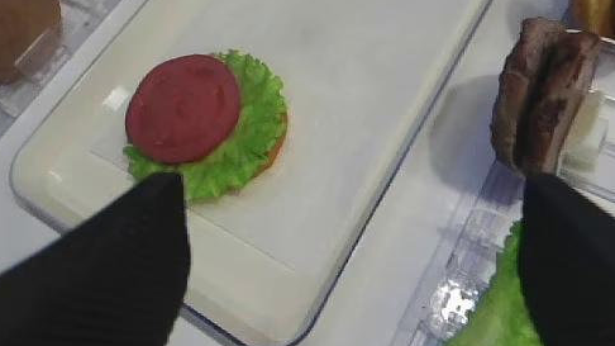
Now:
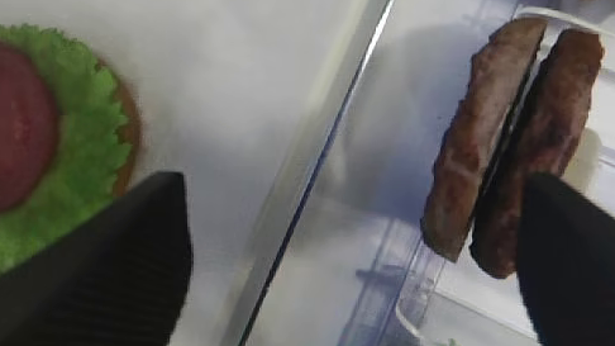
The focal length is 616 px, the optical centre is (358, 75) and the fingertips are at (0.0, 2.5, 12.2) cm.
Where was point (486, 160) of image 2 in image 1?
[531, 67]
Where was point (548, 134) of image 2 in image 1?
[567, 56]
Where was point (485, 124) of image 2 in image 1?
[530, 44]
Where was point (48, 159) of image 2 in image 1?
[228, 131]
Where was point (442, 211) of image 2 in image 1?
[505, 99]
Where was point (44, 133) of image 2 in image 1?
[231, 113]
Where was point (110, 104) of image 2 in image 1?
[277, 99]
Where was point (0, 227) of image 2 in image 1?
[185, 173]
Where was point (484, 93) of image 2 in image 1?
[529, 32]
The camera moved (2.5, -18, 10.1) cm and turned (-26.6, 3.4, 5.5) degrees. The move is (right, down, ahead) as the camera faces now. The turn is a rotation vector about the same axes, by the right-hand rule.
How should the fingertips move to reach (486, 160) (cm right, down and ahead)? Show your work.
Match in image 1: (531, 67)
Lens distortion: small
With the camera's turn undone = (531, 67) rotated by (26.6, -3.4, -5.5) degrees = (495, -258)
Disparity in y = -258 - 160 = -418 px
Pixels from centre = -258 - 75 = -333 px
Depth = (focal length · move down - pixels from centre · move ahead) / disparity = (616 · (-18) - (-333) · 10.1) / (-418) = (-11088 - (-3363.3)) / (-418) = -7724.7 / (-418) = 18.5 cm
Right of the camera = (x - centre x) · depth / focal length = (486 - 358) · 18.5 / 616 = 3.8 cm
Down from the camera = (y - centre y) · depth / focal length = (160 - 75) · 18.5 / 616 = 2.6 cm
From the fingertips = (right, down, depth) - fingertips = (3.8, 2.6, 18.5) - (0.0, 2.5, 12.2) = (3.8, 0.1, 6.3) cm
Between the fingers? no
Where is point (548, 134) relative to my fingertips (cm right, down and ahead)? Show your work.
Match in image 1: (567, 56)
Lens distortion: small
With the camera's turn undone = (567, 56) rotated by (26.6, -3.4, -5.5) degrees = (535, -276)
Disparity in y = -276 - 134 = -410 px
Pixels from centre = -276 - 75 = -351 px
Depth = (focal length · move down - pixels from centre · move ahead) / disparity = (616 · (-18) - (-351) · 10.1) / (-410) = (-11088 - (-3545.1)) / (-410) = -7542.9 / (-410) = 18.4 cm
Right of the camera = (x - centre x) · depth / focal length = (548 - 358) · 18.4 / 616 = 5.7 cm
Down from the camera = (y - centre y) · depth / focal length = (134 - 75) · 18.4 / 616 = 1.8 cm
From the fingertips = (right, down, depth) - fingertips = (5.7, 1.8, 18.4) - (0.0, 2.5, 12.2) = (5.7, -0.7, 6.2) cm
Between the fingers? no
